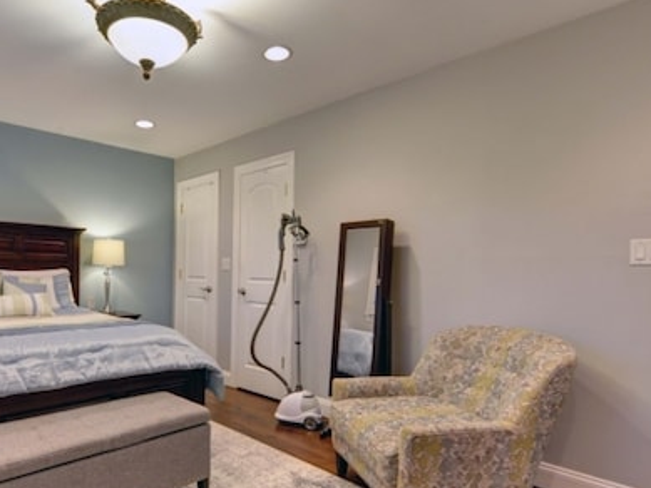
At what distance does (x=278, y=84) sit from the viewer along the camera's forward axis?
3161mm

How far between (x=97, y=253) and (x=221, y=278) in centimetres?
123

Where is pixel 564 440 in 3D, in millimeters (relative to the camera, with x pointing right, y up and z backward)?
(1214, -1027, -2415)

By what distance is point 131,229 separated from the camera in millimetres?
4571

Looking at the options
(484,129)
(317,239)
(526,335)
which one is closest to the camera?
(526,335)

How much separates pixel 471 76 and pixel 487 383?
1804 mm

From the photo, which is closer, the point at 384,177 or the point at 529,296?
the point at 529,296

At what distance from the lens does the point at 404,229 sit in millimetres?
3099

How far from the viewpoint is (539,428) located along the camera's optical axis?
1.97 meters

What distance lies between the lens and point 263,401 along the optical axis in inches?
148

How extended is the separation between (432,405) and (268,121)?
2.70 meters

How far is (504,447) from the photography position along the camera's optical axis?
1.86 meters

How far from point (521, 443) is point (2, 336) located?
2560 millimetres

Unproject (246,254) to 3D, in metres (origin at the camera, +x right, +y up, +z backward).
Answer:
(-0.77, -0.11, -4.11)

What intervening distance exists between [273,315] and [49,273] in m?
1.95

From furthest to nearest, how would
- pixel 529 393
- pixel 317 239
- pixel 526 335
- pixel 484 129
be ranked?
pixel 317 239 > pixel 484 129 > pixel 526 335 > pixel 529 393

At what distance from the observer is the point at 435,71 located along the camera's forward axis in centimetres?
302

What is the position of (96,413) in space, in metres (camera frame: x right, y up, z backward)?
(-1.06, -0.78, -1.87)

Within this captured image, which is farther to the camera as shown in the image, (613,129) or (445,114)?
(445,114)

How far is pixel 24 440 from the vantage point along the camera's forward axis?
60.8 inches

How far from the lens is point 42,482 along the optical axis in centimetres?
148

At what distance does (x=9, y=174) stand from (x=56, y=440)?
3.14 m

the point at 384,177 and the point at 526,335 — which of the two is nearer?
the point at 526,335
